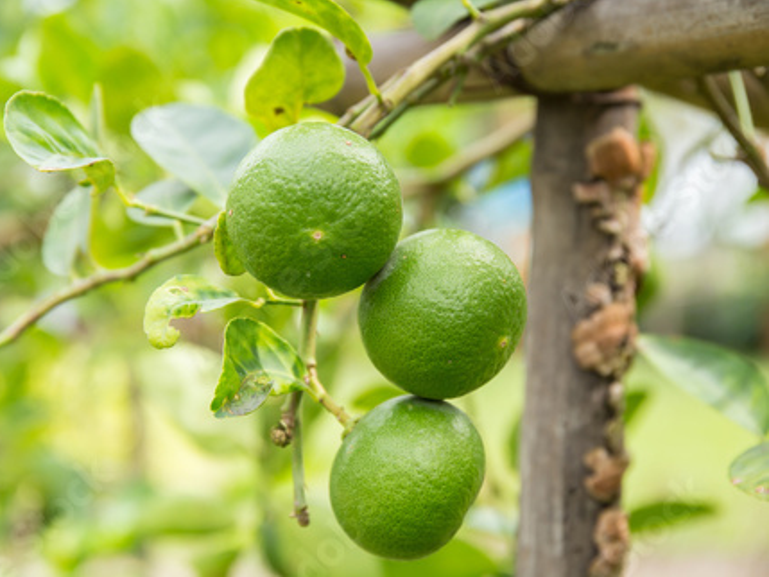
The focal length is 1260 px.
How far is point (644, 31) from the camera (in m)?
0.384
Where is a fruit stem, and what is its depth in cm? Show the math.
Pixel: (298, 459)
Endpoints: (294, 393), (302, 525)
Apparent size = √((302 − 294)² + (525 − 393)²) = 132 px
Physical size ≈ 3.5 cm
Distance = focal length × physical size ÷ apparent size = 1260 × 3.5 ÷ 132 = 33.4 cm
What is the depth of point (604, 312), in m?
0.444
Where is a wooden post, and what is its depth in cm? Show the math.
Pixel: (581, 334)
Endpoints: (567, 574), (592, 94)
Apparent size = √((592 − 567)² + (574 − 94)²) = 481 px
Physical size ≈ 17.1 cm
Distance = focal length × physical size ÷ apparent size = 1260 × 17.1 ÷ 481 = 44.8 cm
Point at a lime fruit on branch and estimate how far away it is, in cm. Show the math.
Pixel: (314, 210)
Endpoints: (264, 282), (362, 138)
Apparent size = √((362 − 264)² + (282 − 138)²) = 174 px
Physical size ≈ 4.5 cm
Distance = focal length × physical size ÷ apparent size = 1260 × 4.5 ÷ 174 = 32.6 cm
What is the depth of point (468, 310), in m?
0.340
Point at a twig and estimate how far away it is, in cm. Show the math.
Pixel: (294, 411)
Endpoints: (296, 520), (309, 300)
Apparent size = √((309 − 296)² + (520 − 300)²) = 220 px
Physical size ≈ 6.1 cm
Distance = focal length × physical size ÷ apparent size = 1260 × 6.1 ÷ 220 = 34.9 cm
